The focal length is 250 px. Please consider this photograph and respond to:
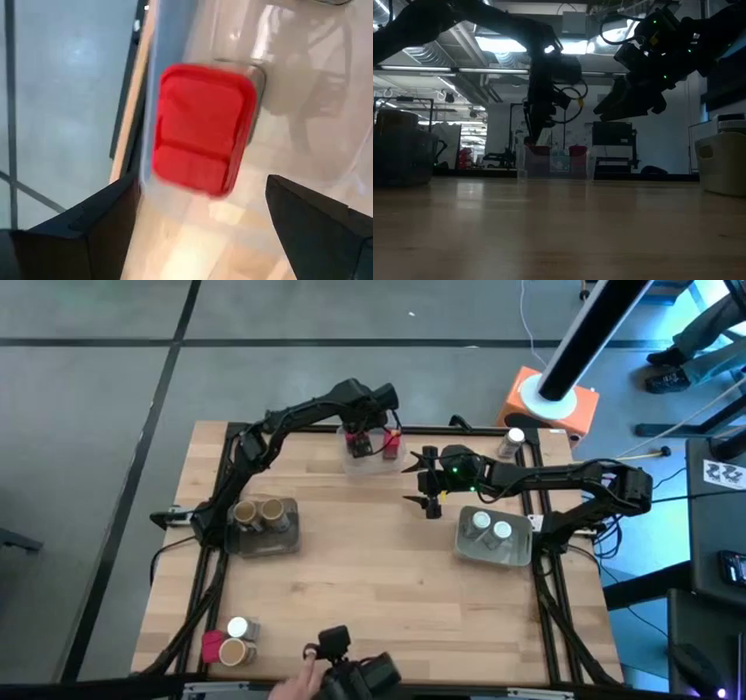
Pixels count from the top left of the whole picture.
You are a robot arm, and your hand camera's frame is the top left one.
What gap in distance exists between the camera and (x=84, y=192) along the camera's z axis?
1447 millimetres

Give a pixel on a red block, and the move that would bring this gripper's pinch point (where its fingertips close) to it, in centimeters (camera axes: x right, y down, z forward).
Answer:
[204,128], offset (0.4, -2.5, 0.7)

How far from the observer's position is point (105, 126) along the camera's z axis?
48.96 inches

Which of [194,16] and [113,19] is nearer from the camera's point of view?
[194,16]

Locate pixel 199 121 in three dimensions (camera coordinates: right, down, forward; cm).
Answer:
(0.6, -0.9, 11.6)

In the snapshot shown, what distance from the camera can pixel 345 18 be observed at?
0.510 ft

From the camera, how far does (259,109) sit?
18.8 cm

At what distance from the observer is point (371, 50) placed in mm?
156

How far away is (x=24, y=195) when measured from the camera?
166.9cm

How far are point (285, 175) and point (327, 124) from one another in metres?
0.049

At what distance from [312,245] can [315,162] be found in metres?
0.126

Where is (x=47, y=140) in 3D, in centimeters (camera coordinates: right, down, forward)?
(-80.6, 0.2, 141.5)

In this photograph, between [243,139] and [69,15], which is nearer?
[243,139]

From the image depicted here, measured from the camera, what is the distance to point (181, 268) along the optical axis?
0.267m

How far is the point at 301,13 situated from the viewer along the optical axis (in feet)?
0.529

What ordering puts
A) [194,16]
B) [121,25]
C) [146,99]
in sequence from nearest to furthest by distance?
1. [194,16]
2. [146,99]
3. [121,25]

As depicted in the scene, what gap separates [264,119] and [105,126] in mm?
1155

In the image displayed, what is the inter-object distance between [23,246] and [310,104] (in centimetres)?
18.2
